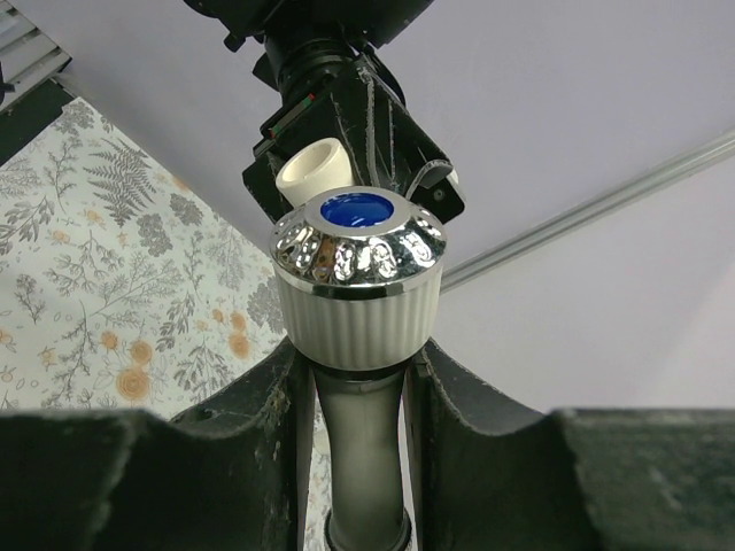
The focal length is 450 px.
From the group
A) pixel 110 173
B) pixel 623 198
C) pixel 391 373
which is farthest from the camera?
pixel 623 198

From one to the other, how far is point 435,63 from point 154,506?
0.72m

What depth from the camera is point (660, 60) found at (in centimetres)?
66.0

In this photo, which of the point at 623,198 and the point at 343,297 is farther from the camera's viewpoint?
the point at 623,198

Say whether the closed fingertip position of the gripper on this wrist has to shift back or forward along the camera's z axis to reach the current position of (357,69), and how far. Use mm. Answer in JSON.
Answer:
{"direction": "forward", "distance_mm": 64}

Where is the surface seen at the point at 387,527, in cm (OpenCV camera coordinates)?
(0.6, 6.8, 12.1)

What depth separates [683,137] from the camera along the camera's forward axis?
29.24 inches

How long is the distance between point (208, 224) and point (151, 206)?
10.3cm

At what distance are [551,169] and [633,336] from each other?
31.0 centimetres

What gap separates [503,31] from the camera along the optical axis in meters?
0.63

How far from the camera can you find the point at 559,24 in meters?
0.63

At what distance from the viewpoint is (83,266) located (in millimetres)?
514

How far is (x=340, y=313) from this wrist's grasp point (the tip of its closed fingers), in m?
0.06

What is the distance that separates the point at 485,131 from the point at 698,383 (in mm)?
475

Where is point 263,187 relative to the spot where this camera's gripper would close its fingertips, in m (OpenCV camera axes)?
(-0.051, -0.064, 0.084)

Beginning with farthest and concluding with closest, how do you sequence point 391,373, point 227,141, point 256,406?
point 227,141 > point 391,373 > point 256,406

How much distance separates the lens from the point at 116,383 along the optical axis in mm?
486

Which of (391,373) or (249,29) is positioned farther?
(249,29)

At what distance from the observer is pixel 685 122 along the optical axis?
725 millimetres

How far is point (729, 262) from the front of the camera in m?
0.65

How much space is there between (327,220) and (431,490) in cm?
5.3

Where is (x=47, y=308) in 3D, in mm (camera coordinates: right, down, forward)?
(-329, 32, 461)

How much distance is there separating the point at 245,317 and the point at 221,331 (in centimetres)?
6.0

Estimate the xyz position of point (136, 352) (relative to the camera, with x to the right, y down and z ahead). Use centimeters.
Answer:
(-26.8, 8.9, 52.2)

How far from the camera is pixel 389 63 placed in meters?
0.66

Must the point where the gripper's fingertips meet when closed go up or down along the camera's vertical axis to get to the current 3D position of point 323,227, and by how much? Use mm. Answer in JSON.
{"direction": "up", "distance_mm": 27}

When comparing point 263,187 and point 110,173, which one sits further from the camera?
point 110,173
